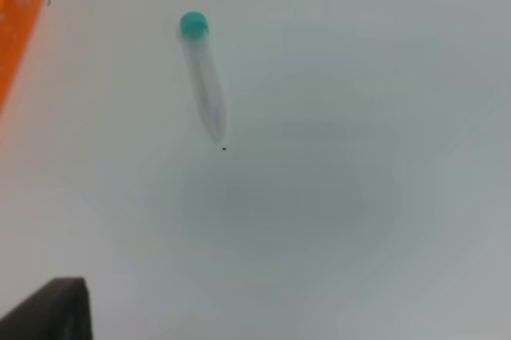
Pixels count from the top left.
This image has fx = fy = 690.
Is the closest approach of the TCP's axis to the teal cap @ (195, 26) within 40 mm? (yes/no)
No.
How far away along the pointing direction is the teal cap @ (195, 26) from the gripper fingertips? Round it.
17 in.
